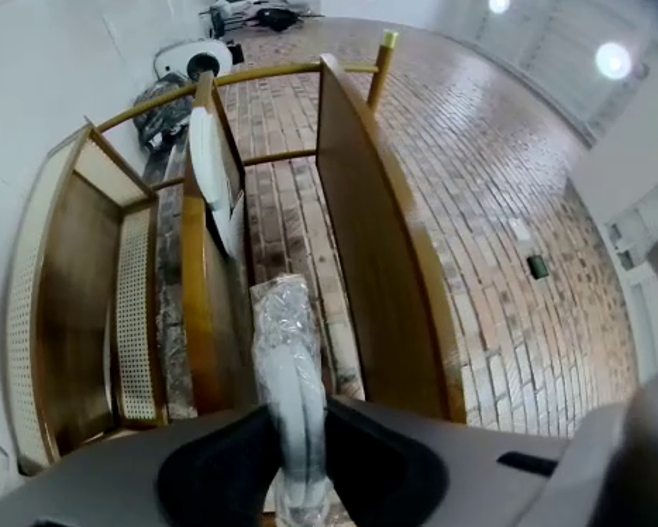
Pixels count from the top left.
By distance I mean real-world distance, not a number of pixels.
How far off is the point at (330,261) from the point at (468,133)? No need to be exact. ~109 centimetres
Measure the straight-line distance from the point at (352,206) to the point at (114,305). No need to be exact. ~60 centimetres
Check if the point at (458,282) is closer to camera than the point at (114,305). Write 1 for yes and 0 for no. 0
